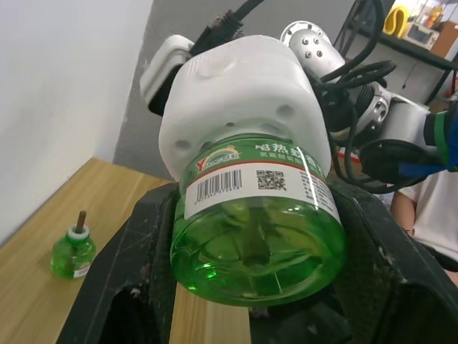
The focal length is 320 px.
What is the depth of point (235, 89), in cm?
8.5
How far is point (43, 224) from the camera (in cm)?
39.2
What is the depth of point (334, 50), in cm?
29.9
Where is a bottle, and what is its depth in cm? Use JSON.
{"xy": [259, 195], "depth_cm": 6.3}
